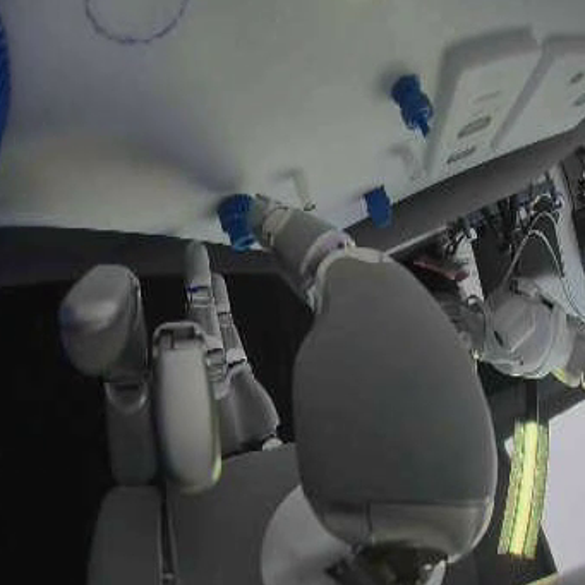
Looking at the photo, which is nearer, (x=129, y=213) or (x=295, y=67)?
(x=295, y=67)

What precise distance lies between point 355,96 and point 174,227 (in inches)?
4.39

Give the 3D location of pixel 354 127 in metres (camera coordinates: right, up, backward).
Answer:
(0.033, 0.070, -0.110)

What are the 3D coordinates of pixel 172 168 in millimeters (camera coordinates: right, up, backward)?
(-51, 43, -87)

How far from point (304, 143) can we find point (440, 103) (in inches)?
3.12

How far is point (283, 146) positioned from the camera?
0.11m

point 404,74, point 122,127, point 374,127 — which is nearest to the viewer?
point 122,127

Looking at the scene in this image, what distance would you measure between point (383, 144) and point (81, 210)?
16.5cm

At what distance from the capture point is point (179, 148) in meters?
0.08

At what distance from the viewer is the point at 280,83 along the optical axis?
0.07 meters

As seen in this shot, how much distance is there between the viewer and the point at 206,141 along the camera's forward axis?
0.08 meters

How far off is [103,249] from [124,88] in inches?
4.01

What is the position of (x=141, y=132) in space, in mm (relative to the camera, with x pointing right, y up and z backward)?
(-51, 45, -64)

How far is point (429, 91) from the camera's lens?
0.09 metres

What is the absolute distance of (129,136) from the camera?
62 mm

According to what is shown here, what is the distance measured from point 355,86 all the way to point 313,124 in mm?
24

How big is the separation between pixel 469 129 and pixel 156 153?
18.7 cm

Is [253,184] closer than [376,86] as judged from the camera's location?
No

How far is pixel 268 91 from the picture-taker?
74 mm

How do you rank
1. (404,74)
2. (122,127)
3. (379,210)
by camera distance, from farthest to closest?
(379,210), (404,74), (122,127)

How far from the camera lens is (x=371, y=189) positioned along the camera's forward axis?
0.647 ft

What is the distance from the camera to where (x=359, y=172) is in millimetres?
159

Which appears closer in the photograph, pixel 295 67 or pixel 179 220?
pixel 295 67
